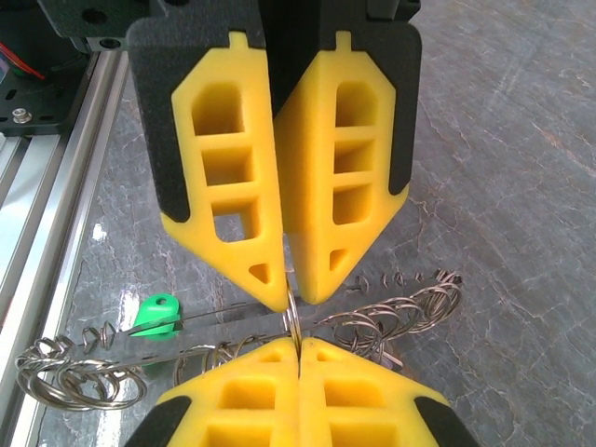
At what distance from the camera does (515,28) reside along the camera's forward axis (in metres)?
0.470

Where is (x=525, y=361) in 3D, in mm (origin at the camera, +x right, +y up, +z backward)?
(130, -82, -209)

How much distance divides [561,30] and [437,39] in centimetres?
18.1

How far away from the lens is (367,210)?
94mm

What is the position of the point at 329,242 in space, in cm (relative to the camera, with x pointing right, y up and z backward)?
(0.7, -0.6, -9.1)

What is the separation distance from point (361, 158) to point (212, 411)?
65mm

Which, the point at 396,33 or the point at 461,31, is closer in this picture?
the point at 396,33

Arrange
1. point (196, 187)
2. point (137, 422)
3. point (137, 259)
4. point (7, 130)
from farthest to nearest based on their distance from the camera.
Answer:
1. point (7, 130)
2. point (137, 259)
3. point (137, 422)
4. point (196, 187)

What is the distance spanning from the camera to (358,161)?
3.68 inches

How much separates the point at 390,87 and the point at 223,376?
7.4 centimetres

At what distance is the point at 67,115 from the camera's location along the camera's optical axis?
30.5 cm

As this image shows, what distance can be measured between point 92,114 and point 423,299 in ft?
1.013

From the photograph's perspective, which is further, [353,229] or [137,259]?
[137,259]

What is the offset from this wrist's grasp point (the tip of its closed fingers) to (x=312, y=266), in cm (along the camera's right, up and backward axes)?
(0.2, 2.3, -0.1)

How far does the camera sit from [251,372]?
0.073m

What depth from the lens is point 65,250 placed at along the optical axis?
0.786 ft

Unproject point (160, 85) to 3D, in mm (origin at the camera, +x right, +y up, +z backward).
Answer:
(-27, 26, -70)

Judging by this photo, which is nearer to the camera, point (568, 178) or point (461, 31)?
point (568, 178)

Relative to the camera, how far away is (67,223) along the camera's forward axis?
0.252 metres

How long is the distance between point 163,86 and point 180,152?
0.51 inches

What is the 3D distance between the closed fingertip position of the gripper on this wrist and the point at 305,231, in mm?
32

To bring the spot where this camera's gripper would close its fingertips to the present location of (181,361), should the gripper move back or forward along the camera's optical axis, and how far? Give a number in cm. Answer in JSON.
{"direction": "forward", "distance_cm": 10.5}

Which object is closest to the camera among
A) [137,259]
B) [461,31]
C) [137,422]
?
[137,422]

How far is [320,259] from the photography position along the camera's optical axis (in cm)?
9.2

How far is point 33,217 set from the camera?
254 millimetres

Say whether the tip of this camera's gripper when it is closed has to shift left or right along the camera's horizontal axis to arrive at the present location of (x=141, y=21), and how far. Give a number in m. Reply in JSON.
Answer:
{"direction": "left", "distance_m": 0.030}

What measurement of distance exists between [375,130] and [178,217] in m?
0.050
